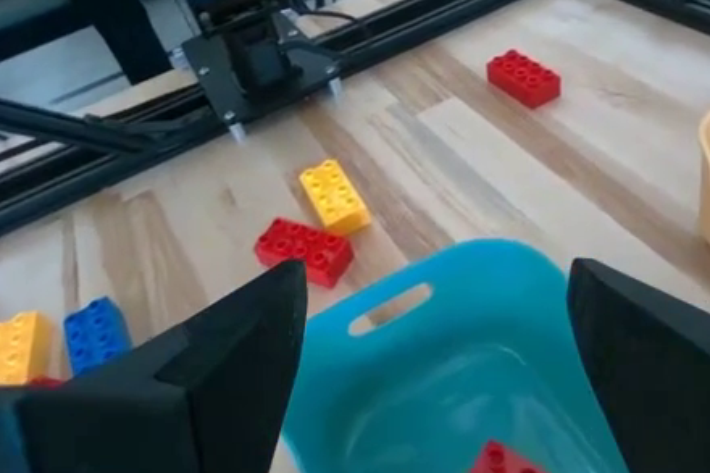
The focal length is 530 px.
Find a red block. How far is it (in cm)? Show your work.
Pixel: (289, 241)
Opposite edges: (260, 237), (347, 266)
Apparent size = √((347 - 260)² + (266 - 237)²) = 92 px
Physical size ≈ 6.7 cm
Depth = focal length × physical size / apparent size = 530 × 6.7 / 92 = 38.6 cm
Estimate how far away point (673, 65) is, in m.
0.456
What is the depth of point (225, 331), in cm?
7.2
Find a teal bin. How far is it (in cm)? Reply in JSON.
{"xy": [460, 376], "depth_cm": 28.7}
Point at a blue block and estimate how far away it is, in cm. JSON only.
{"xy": [96, 326], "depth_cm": 33.9}
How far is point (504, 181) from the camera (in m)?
0.395
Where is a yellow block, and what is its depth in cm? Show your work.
Pixel: (336, 199)
Opposite edges: (315, 208), (354, 188)
Apparent size = √((354 - 315)² + (208 - 188)²) = 44 px
Physical size ≈ 3.2 cm
Depth = focal length × physical size / apparent size = 530 × 3.2 / 44 = 38.5 cm
